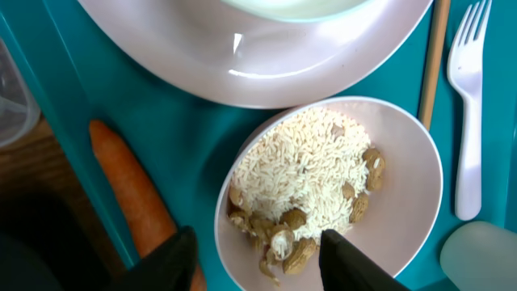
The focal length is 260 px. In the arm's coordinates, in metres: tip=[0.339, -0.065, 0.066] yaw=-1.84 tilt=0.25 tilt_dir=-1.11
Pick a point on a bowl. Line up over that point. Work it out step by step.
Bowl: pixel (388, 235)
Spot straight below the gripper: (239, 181)
Gap right in the image ≈ 0.092 m
Gap up in the image ≈ -0.039 m
Image right, in the arm's axes = (cos(yaw), sin(yaw)) = (cos(-1.84), sin(-1.84)) = (-0.266, -0.964)
Image up, in the arm's axes = (-sin(yaw), cos(yaw)) = (0.964, -0.266)
Move = gap right · image right + gap up · image up = 0.092 · (-0.266, -0.964) + (-0.039) · (0.964, -0.266) = (-0.062, -0.078) m
Goal = tip + move = (0.339, -0.065) + (-0.062, -0.078) = (0.277, -0.143) m
Distance to move = √((-0.062)² + (-0.078)²) = 0.100 m
Lined up before the move (within 0.02 m)? 0.100 ≥ 0.02, so no
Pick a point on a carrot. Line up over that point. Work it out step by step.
Carrot: pixel (151, 225)
Spot straight below the gripper: (239, 181)
Gap right in the image ≈ -0.048 m
Gap up in the image ≈ -0.022 m
Image right, in the arm's axes = (cos(yaw), sin(yaw)) = (cos(-1.84), sin(-1.84)) = (-0.266, -0.964)
Image up, in the arm's axes = (-sin(yaw), cos(yaw)) = (0.964, -0.266)
Move = gap right · image right + gap up · image up = -0.048 · (-0.266, -0.964) + (-0.022) · (0.964, -0.266) = (-0.008, 0.052) m
Goal = tip + move = (0.339, -0.065) + (-0.008, 0.052) = (0.331, -0.013) m
Distance to move = √((-0.008)² + 0.052²) = 0.053 m
Lined up before the move (within 0.02 m)? 0.053 ≥ 0.02, so no
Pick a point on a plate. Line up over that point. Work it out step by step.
Plate: pixel (252, 61)
Spot straight below the gripper: (239, 181)
Gap right in the image ≈ 0.010 m
Gap up in the image ≈ 0.063 m
Image right, in the arm's axes = (cos(yaw), sin(yaw)) = (cos(-1.84), sin(-1.84)) = (-0.266, -0.964)
Image up, in the arm's axes = (-sin(yaw), cos(yaw)) = (0.964, -0.266)
Move = gap right · image right + gap up · image up = 0.010 · (-0.266, -0.964) + 0.063 · (0.964, -0.266) = (0.058, -0.026) m
Goal = tip + move = (0.339, -0.065) + (0.058, -0.026) = (0.397, -0.091) m
Distance to move = √(0.058² + (-0.026)²) = 0.064 m
Lined up before the move (within 0.02 m)? 0.064 ≥ 0.02, so no
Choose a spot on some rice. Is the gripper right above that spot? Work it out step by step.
Rice: pixel (295, 170)
Spot straight below the gripper: (239, 181)
Gap right in the image ≈ 0.032 m
Gap up in the image ≈ 0.006 m
Image right, in the arm's axes = (cos(yaw), sin(yaw)) = (cos(-1.84), sin(-1.84)) = (-0.266, -0.964)
Image up, in the arm's axes = (-sin(yaw), cos(yaw)) = (0.964, -0.266)
Move = gap right · image right + gap up · image up = 0.032 · (-0.266, -0.964) + 0.006 · (0.964, -0.266) = (-0.003, -0.032) m
Goal = tip + move = (0.339, -0.065) + (-0.003, -0.032) = (0.336, -0.097) m
Distance to move = √((-0.003)² + (-0.032)²) = 0.032 m
Lined up (within 0.02 m)? 0.032 ≥ 0.02, so no
